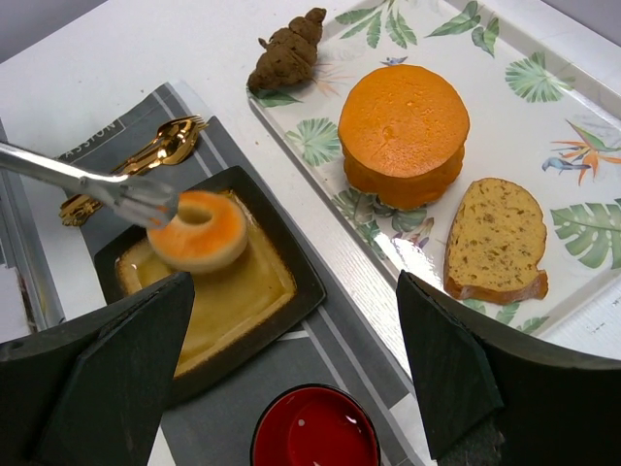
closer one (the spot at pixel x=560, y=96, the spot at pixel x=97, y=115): spot at pixel x=560, y=96
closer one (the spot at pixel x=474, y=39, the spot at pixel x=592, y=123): spot at pixel x=592, y=123
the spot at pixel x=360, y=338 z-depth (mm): 349
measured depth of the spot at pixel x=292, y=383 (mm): 350
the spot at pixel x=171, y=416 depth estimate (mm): 357
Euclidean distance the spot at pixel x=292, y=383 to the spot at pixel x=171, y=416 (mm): 120
